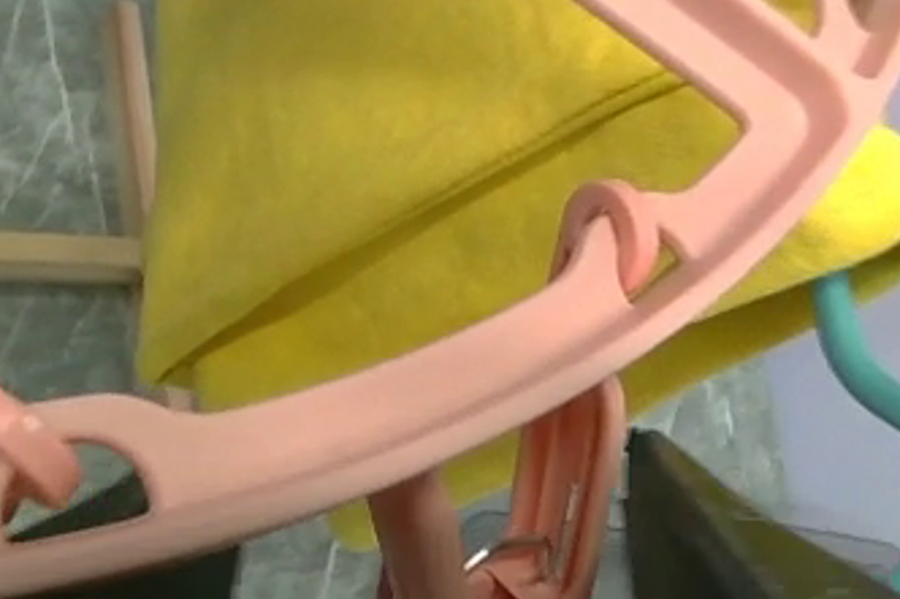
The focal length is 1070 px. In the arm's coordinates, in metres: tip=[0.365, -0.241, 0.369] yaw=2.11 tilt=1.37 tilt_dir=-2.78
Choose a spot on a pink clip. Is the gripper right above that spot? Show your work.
Pink clip: at (521, 573)
Spot straight below the gripper: (433, 447)
Error right in the image ≈ -0.001 m
Error up in the image ≈ -0.021 m
Image right, in the arm's axes = (cos(yaw), sin(yaw)) = (cos(2.11), sin(2.11)) = (-0.513, 0.858)
Image up, in the arm's axes = (-sin(yaw), cos(yaw)) = (-0.858, -0.513)
Move = error right × image right + error up × image up = -0.001 × (-0.513, 0.858) + (-0.021) × (-0.858, -0.513) = (0.019, 0.010) m
New position = tip + move = (0.365, -0.241) + (0.019, 0.010) = (0.384, -0.231) m
Length of the move = √(0.019² + 0.010²) = 0.021 m
Lined up (within 0.02 m)? 0.021 ≥ 0.02, so no
